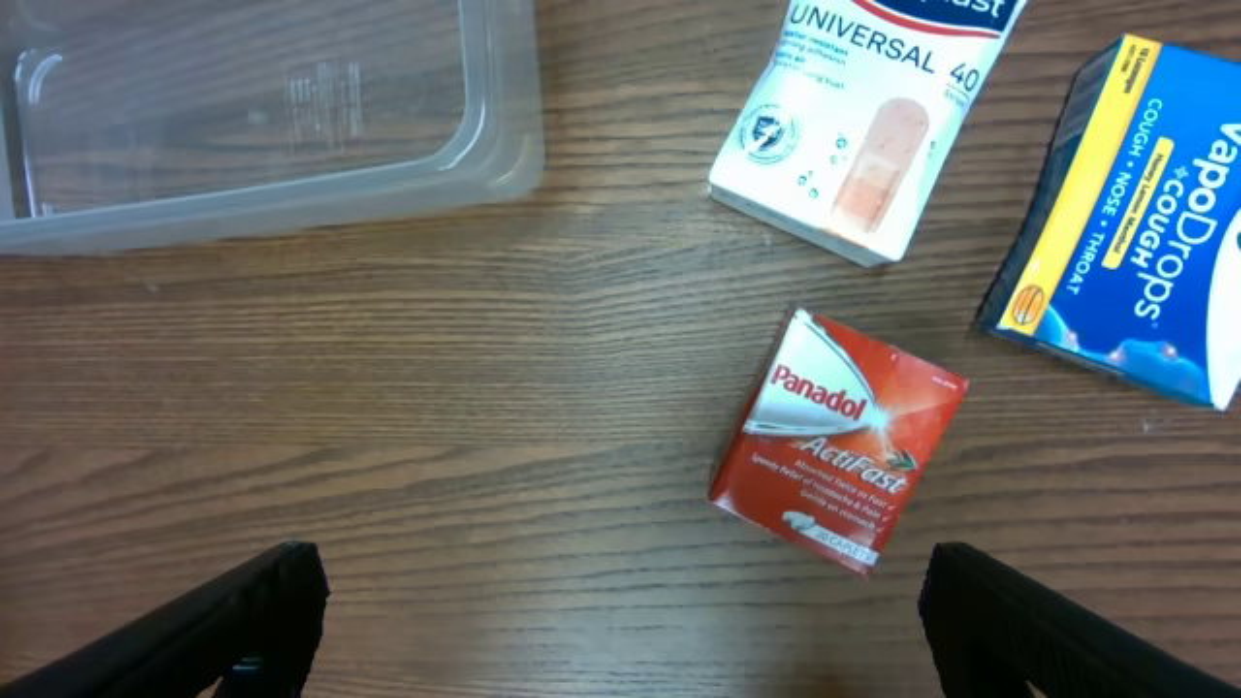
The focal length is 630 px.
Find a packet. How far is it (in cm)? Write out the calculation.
Position in the image: (834, 154)
Endpoints: (773, 53), (953, 140)
Apparent size = √((953 - 773)² + (140 - 53)²) = 200 px
Physical size ≈ 7.2 cm
Depth = focal length × physical size / apparent size = 630 × 7.2 / 200 = 22.7 cm
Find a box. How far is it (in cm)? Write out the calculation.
Position in the image: (850, 408)
Endpoints: (790, 539), (881, 344)
Apparent size = √((881 - 790)² + (539 - 344)²) = 215 px
Physical size ≈ 8.4 cm
Depth = focal length × physical size / apparent size = 630 × 8.4 / 215 = 24.6 cm
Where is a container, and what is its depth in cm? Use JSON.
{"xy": [218, 117], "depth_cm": 32.4}
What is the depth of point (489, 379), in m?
0.303
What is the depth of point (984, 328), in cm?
25.0
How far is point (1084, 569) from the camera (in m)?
0.257
